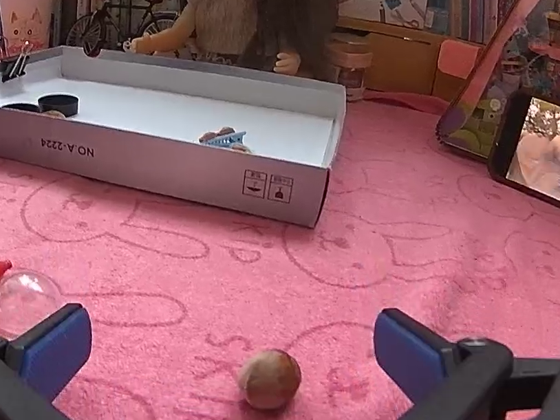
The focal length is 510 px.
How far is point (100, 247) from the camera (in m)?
0.238
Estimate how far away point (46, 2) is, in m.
0.577
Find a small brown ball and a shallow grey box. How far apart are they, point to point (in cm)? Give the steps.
Small brown ball: at (271, 372), depth ~ 15.6 cm
Shallow grey box: at (145, 111), depth ~ 43.4 cm
Offset in the image plane ~ 15.4 cm
Depth offset = 43.4 - 15.6 = 27.8 cm
Distance = sqrt(offset in the image plane**2 + depth offset**2) = sqrt(15.4**2 + 27.8**2) = 31.8 cm
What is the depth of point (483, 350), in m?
0.086
